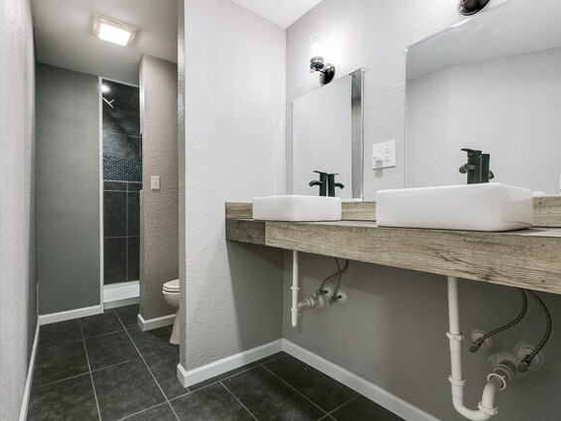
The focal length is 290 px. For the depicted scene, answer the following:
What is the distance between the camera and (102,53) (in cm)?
240

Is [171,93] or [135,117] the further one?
[135,117]

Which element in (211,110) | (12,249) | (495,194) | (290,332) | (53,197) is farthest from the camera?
(53,197)

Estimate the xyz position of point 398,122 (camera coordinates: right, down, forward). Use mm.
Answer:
(583, -432, 1430)

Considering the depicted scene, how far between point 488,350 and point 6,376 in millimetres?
1718

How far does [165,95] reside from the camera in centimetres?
252

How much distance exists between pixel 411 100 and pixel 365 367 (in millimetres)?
1411

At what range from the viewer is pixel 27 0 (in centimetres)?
163

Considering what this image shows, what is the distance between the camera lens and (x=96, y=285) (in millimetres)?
2752

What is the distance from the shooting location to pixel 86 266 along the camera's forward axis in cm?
270

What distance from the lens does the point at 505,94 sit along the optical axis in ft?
3.67

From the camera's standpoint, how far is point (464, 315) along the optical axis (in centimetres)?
122

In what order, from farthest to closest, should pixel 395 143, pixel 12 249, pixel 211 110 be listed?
pixel 211 110 → pixel 395 143 → pixel 12 249

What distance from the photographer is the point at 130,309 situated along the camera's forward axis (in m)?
2.94

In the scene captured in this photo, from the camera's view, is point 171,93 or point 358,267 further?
point 171,93

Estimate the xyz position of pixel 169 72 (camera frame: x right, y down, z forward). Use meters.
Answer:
(-0.99, -1.23, 2.57)

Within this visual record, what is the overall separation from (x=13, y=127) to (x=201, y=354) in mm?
1450

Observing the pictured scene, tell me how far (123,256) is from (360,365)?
296 centimetres

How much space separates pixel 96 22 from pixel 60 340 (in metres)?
2.36

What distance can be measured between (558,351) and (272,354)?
61.5 inches

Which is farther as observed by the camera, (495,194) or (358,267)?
(358,267)

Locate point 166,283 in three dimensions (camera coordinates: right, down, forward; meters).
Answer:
(-0.91, 0.58, 2.30)

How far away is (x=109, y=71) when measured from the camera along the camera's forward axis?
107 inches
